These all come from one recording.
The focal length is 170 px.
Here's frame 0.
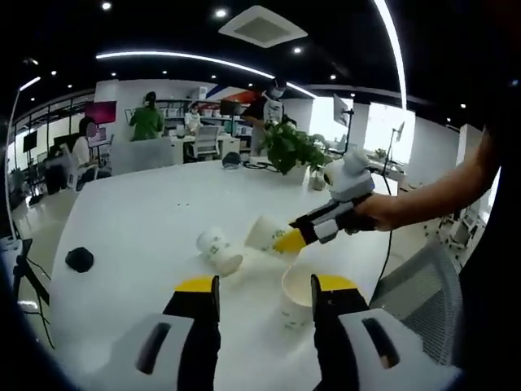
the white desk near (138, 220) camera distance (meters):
0.44
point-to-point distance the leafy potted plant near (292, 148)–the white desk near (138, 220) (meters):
0.71
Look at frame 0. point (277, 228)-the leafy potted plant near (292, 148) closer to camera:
point (277, 228)
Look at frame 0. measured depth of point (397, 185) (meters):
1.31
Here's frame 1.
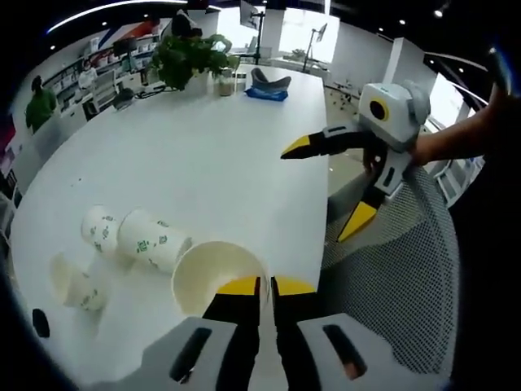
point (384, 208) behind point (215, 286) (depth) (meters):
0.10
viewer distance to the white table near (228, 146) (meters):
0.39
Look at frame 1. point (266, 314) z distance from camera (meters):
0.18
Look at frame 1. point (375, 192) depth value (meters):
0.16
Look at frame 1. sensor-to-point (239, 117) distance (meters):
0.50
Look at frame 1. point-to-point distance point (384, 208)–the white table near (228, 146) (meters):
0.34
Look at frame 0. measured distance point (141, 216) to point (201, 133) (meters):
2.69
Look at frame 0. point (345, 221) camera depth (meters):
0.23
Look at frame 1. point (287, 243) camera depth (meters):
0.25
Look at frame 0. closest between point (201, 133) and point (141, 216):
point (141, 216)
